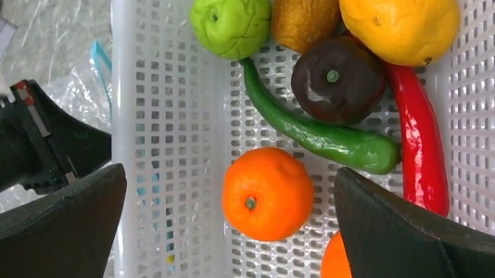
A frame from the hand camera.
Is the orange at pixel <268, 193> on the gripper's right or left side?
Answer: right
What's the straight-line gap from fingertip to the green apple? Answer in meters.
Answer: ~0.167 m
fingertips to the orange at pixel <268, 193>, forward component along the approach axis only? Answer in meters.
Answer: ~0.055 m
